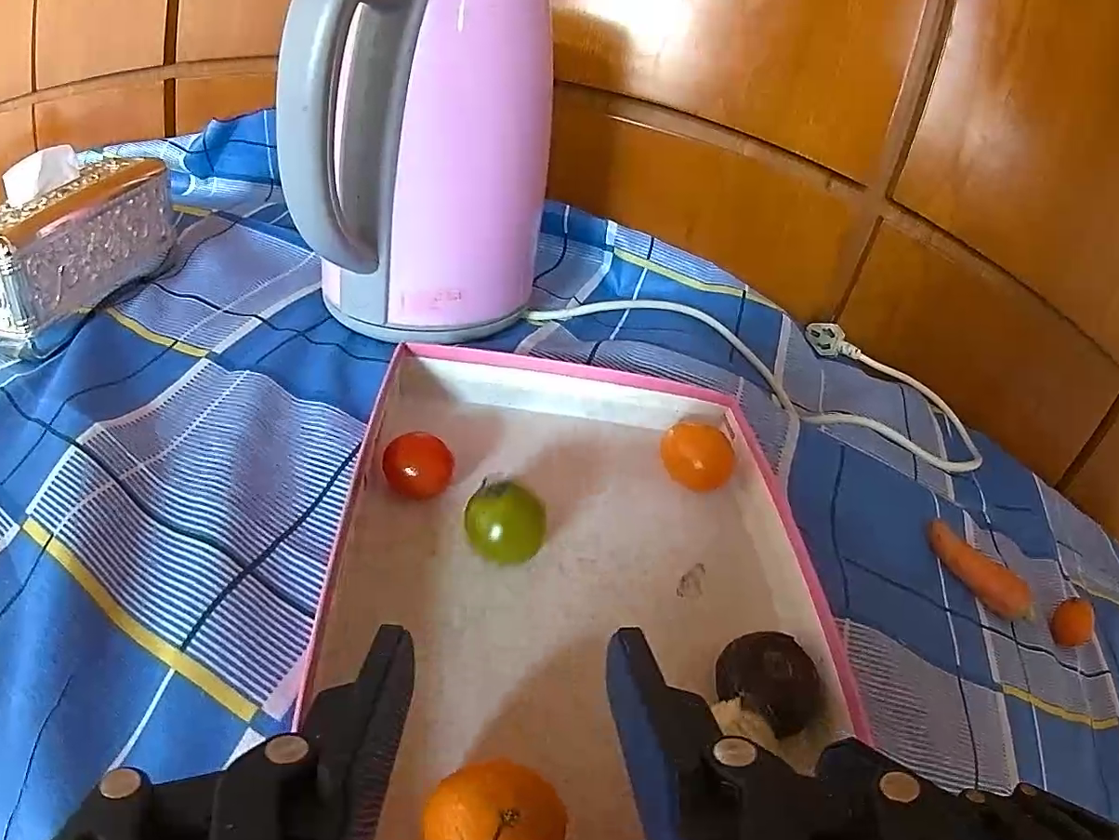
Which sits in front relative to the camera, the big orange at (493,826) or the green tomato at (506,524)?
big orange
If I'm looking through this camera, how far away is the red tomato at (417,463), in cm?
23.7
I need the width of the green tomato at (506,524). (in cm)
3.3
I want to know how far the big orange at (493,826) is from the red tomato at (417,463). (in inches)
5.9
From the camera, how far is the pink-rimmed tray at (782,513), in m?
0.245
